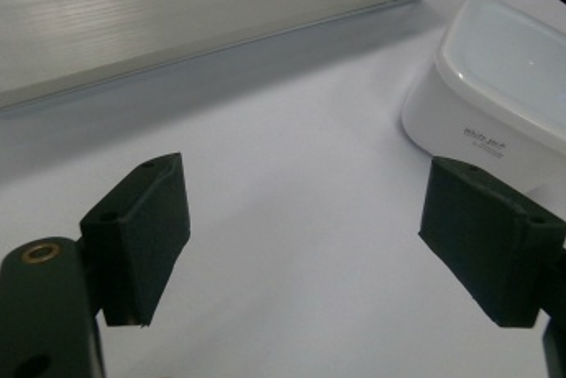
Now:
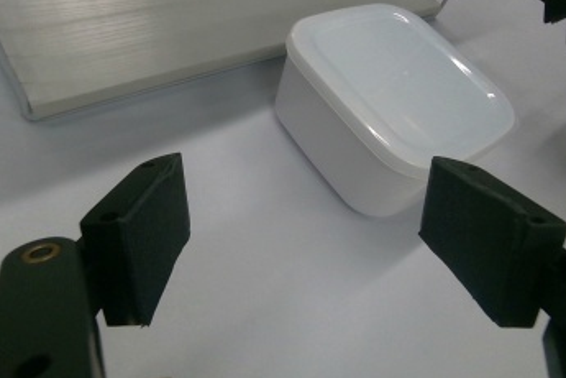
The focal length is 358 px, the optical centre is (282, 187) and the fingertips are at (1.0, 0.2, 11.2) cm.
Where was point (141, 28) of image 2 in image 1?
[107, 11]
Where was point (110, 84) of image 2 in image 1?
[71, 72]
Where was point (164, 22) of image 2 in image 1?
[133, 4]
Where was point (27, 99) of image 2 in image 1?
out of view
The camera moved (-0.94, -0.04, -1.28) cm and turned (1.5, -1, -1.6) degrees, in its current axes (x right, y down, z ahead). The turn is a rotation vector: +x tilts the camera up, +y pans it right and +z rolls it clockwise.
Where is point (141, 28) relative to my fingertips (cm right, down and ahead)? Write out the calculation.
Match in image 1: (107, 11)
Lens distortion: small, but there's too little parallax to triangulate reliably
Estimated depth ~ 24.8 cm
Right of the camera = (x - centre x) * depth / focal length = (141 - 282) * 24.8 / 358 = -9.8 cm
Down from the camera = (y - centre y) * depth / focal length = (28 - 187) * 24.8 / 358 = -11.0 cm
Offset = (right, down, depth) - fingertips = (-9.8, -11.0, 24.8) - (1.0, 0.2, 11.2) = (-10.8, -11.2, 13.6) cm
Between the fingers? no
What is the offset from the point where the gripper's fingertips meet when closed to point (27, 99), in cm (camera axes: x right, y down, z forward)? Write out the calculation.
Match in image 1: out of view, so can't triangulate
Estimated depth ~ 19.7 cm
Right of the camera ~ -14.2 cm
Down from the camera ~ -4.9 cm
Offset = (right, down, depth) - fingertips = (-14.2, -4.9, 19.7) - (1.0, 0.2, 11.2) = (-15.2, -5.1, 8.5) cm
Between the fingers? no
